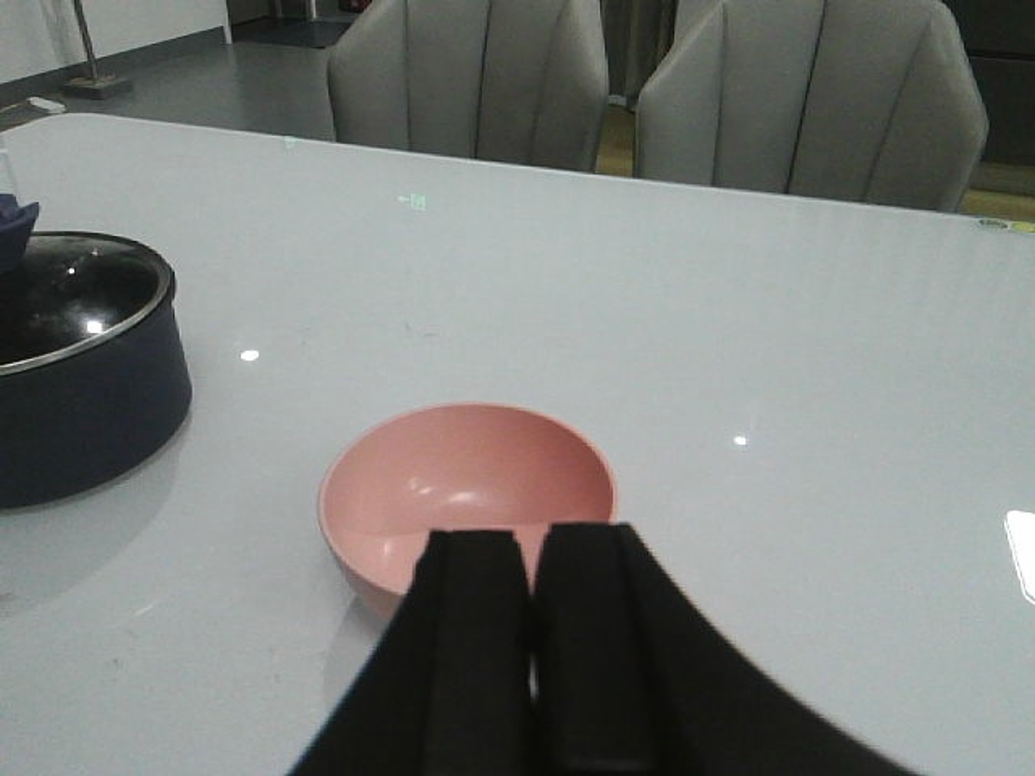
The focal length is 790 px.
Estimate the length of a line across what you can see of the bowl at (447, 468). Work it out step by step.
Real size ≈ 13.2 cm
Edges: (324, 532), (605, 462)
Size in pixels = sqrt((605 - 324)^2 + (532 - 462)^2) = 290 px
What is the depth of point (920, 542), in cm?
41.6
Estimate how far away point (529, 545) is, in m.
0.386
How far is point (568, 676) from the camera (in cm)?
8.3
